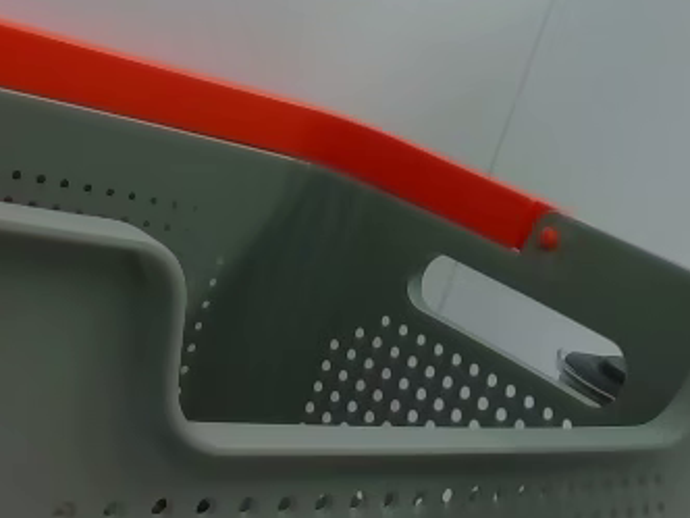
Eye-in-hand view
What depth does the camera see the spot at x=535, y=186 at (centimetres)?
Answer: 73.0 centimeters
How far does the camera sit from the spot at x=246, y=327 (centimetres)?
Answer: 56.1 centimeters
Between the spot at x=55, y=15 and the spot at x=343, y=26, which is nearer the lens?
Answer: the spot at x=55, y=15
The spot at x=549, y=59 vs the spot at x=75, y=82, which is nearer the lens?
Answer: the spot at x=75, y=82
